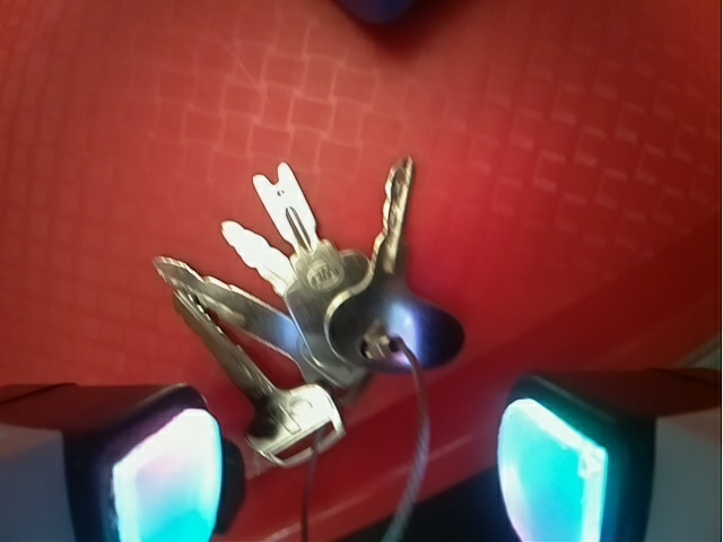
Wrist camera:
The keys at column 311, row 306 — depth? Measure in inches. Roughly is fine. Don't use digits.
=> Four inches
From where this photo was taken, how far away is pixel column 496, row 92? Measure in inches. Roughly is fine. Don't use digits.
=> Three inches
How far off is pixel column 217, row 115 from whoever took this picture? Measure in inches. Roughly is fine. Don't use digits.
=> Three inches
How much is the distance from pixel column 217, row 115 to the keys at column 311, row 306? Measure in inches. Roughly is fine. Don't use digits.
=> Two inches
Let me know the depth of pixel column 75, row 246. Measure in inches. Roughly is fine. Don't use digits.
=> Four inches
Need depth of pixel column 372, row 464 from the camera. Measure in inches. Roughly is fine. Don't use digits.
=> Four inches
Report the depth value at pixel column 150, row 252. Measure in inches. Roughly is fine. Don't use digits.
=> Four inches
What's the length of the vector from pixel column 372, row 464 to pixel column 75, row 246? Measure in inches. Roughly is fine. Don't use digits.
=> Four inches
